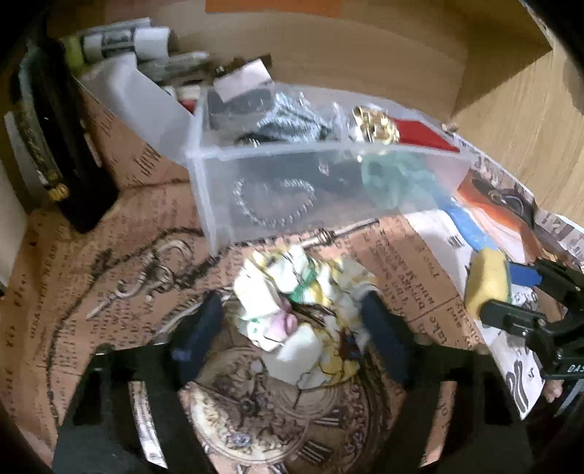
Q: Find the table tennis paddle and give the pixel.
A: I can't spot any table tennis paddle.
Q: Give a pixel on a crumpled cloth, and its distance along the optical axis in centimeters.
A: (307, 314), 11.3 cm
